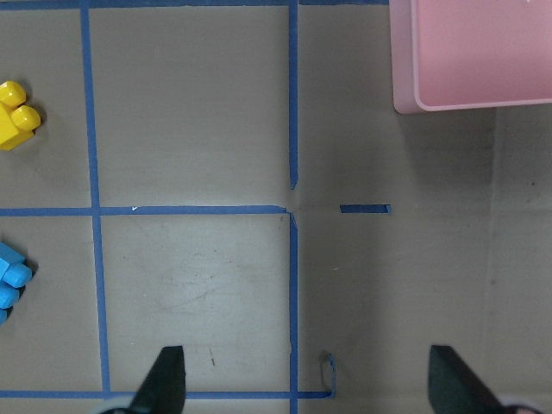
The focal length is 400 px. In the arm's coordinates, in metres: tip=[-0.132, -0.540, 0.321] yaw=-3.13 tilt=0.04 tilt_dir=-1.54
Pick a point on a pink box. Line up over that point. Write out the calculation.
Pink box: at (464, 53)
Spot straight below the gripper: (291, 236)
Error right in the picture ≈ 0.203 m
Error up in the picture ≈ 0.209 m
Picture right, in the arm's axes = (cos(yaw), sin(yaw)) = (cos(-3.13), sin(-3.13)) = (-1.000, -0.012)
Picture up, in the arm's axes = (-sin(yaw), cos(yaw)) = (0.012, -1.000)
Move = error right × picture right + error up × picture up = 0.203 × (-1.000, -0.012) + 0.209 × (0.012, -1.000) = (-0.200, -0.211) m
New position = tip + move = (-0.132, -0.540) + (-0.200, -0.211) = (-0.332, -0.751) m
Distance to move = √((-0.200)² + (-0.211)²) = 0.291 m
Lined up to begin with (within 0.02 m)? 0.291 ≥ 0.02, so no
